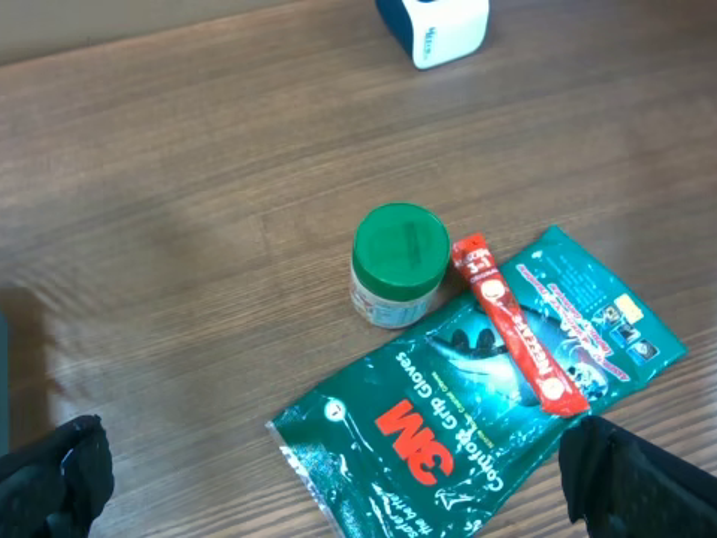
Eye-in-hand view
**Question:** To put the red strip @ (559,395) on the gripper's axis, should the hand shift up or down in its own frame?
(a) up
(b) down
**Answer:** b

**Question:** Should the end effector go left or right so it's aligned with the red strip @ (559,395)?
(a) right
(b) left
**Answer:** a

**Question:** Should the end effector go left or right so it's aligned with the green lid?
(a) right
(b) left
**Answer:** a

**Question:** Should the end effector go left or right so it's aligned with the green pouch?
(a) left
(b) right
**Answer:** b

